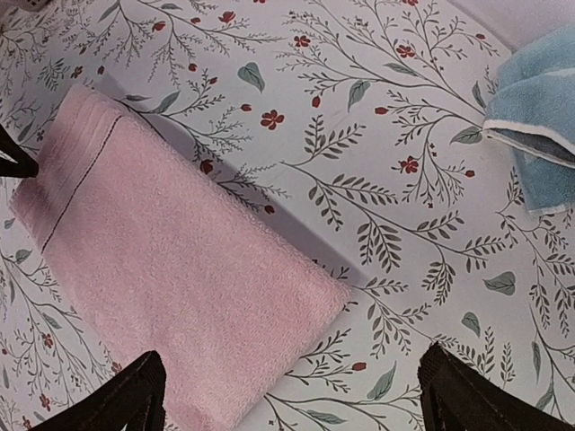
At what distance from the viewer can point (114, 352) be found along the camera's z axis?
0.664ft

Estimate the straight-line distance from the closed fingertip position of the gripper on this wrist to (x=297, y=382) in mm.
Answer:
117

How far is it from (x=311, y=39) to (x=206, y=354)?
0.262 meters

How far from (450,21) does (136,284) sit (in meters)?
0.358

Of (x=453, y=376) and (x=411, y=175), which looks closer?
(x=453, y=376)

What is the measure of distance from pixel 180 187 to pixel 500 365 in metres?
0.277

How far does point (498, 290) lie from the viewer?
0.621 feet

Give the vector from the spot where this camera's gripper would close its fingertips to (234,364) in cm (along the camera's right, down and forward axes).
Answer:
(-3.8, 4.9, 9.3)

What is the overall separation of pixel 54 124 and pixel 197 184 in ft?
0.595

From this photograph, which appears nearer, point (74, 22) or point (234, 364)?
point (234, 364)

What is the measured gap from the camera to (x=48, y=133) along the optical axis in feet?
0.803

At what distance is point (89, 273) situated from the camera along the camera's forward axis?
0.662ft

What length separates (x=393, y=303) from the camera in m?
0.195

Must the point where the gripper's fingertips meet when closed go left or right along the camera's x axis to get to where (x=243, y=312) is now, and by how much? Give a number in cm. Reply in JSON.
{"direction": "left", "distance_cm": 3.1}

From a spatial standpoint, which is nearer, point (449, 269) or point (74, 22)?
point (449, 269)

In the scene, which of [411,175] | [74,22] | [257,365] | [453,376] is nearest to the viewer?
[453,376]

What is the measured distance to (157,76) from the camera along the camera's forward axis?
241mm

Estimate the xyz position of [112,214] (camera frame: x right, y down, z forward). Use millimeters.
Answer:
(-134, 1, 207)

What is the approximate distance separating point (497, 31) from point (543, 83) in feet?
0.399

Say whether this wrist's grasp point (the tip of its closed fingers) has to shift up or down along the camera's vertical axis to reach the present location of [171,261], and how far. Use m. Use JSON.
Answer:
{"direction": "up", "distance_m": 0.019}

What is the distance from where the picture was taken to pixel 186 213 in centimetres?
20.0

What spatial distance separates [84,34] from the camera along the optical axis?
26.5 cm

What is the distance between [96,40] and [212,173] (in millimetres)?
233

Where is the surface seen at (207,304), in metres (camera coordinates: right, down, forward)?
(-0.053, 0.060, 0.191)

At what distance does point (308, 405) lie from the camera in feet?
0.615

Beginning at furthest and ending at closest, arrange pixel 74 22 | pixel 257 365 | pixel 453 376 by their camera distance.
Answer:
pixel 74 22, pixel 257 365, pixel 453 376

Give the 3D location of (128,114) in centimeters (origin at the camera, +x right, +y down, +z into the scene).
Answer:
(-13.2, -8.2, 22.1)
